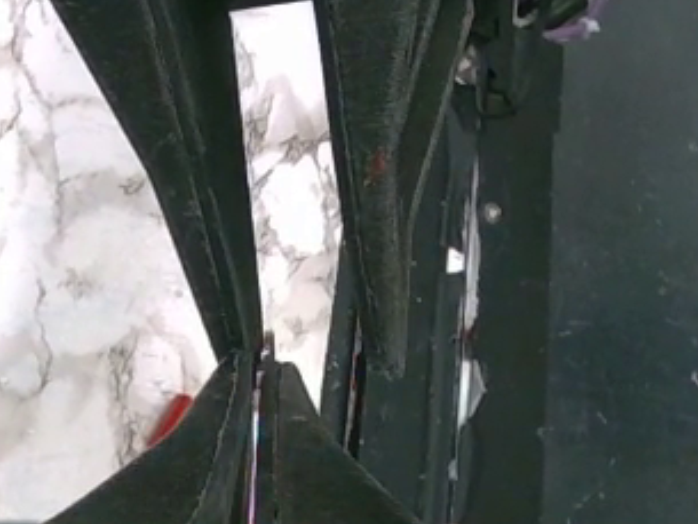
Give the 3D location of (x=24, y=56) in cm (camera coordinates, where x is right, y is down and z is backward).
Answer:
(-17.0, -10.8, -45.9)

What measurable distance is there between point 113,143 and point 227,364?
35.7cm

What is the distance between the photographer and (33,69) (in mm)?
459

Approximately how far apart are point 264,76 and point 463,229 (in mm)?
154

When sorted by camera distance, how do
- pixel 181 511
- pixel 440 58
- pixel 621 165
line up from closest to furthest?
pixel 181 511, pixel 440 58, pixel 621 165

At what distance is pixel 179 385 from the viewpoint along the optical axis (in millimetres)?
459

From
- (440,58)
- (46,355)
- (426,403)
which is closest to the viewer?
(440,58)

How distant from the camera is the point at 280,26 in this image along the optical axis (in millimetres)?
534

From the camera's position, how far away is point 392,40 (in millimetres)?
125

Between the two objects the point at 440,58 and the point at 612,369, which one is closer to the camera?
the point at 440,58

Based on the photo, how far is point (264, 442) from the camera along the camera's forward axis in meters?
0.105

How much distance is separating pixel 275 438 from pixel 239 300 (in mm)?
45

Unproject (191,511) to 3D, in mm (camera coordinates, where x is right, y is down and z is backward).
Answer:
(-15, 24, -84)

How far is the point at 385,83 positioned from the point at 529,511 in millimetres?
456

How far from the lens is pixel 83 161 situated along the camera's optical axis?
0.462m

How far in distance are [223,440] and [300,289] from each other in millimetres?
398

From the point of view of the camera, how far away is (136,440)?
44.2 centimetres

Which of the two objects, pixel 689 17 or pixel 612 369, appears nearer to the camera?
pixel 612 369

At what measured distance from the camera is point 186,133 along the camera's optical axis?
133 millimetres

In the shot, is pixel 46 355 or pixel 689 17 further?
pixel 689 17

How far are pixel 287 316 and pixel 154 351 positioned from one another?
0.255ft

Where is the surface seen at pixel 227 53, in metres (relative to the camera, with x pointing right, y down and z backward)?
(-0.023, -0.040, -0.170)

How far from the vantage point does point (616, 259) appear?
61.1cm
